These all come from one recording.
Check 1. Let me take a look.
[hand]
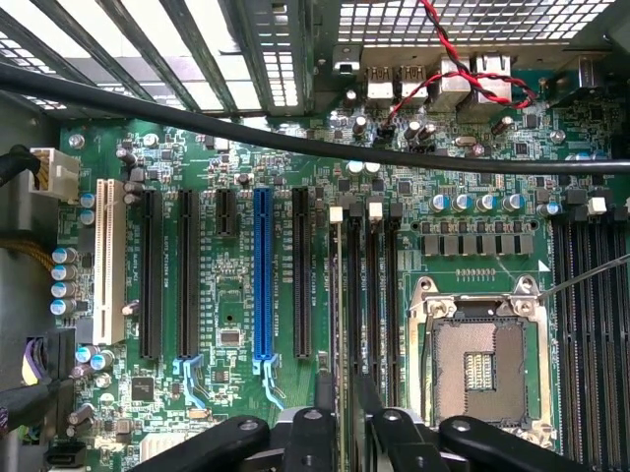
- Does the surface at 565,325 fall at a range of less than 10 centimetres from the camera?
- No
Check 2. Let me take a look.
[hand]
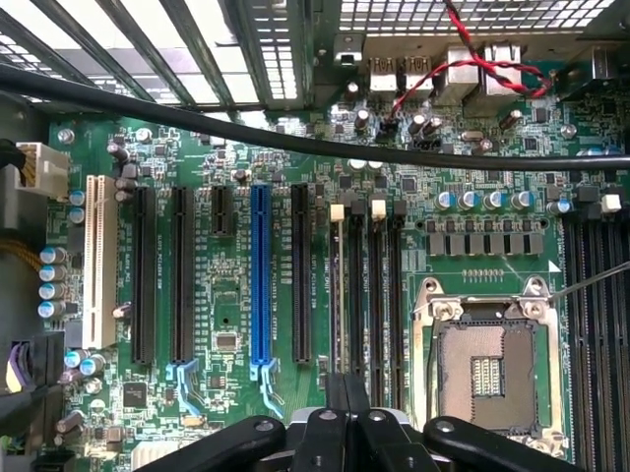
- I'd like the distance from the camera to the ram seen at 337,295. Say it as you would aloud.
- Twenty centimetres
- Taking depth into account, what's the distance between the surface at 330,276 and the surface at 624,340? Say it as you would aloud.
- Sixteen centimetres
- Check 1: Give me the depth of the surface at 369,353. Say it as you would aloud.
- Twenty-one centimetres
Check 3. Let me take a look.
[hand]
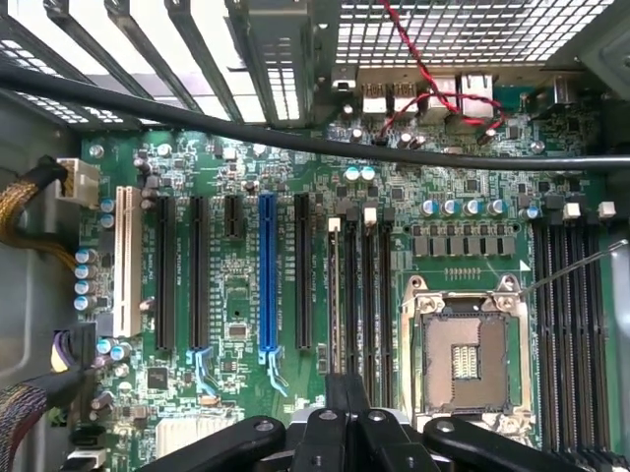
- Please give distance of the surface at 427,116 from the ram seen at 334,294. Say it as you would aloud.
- Twelve centimetres
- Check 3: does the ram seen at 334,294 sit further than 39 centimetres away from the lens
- No
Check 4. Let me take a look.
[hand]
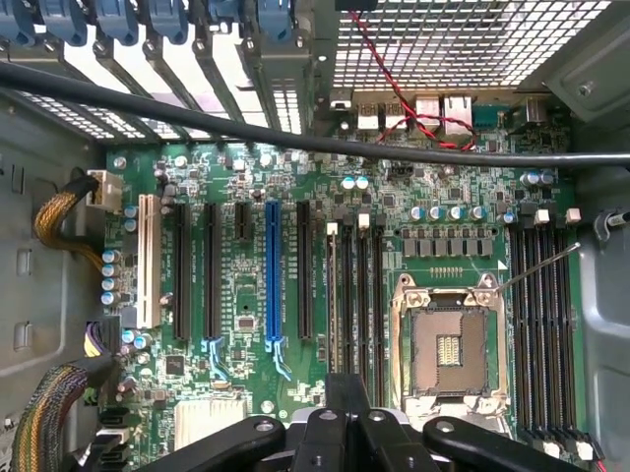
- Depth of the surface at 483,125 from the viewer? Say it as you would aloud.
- Twenty-six centimetres
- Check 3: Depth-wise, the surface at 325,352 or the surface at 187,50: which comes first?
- The surface at 187,50
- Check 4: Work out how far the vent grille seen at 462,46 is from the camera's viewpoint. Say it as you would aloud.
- Nineteen centimetres
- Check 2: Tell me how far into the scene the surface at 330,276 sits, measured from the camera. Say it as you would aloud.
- Twenty centimetres
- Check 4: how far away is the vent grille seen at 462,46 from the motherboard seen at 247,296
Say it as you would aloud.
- Nineteen centimetres
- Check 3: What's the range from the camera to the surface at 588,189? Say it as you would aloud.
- Twenty-four centimetres
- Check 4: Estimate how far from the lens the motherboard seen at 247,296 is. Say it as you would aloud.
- Twenty-six centimetres
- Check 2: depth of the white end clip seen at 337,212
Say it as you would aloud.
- Nineteen centimetres
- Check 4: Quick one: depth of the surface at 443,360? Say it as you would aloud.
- Twenty-six centimetres
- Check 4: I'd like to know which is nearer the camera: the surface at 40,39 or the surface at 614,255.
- The surface at 40,39
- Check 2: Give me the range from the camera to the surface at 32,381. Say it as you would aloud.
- Sixteen centimetres
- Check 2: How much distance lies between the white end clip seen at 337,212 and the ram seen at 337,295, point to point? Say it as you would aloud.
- Five centimetres
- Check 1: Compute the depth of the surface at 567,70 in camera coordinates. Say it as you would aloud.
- Twenty centimetres
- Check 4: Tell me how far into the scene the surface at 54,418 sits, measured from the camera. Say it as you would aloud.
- Eighteen centimetres
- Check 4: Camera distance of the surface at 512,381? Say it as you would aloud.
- Twenty-six centimetres
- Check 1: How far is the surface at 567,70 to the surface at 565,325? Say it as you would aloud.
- Thirteen centimetres
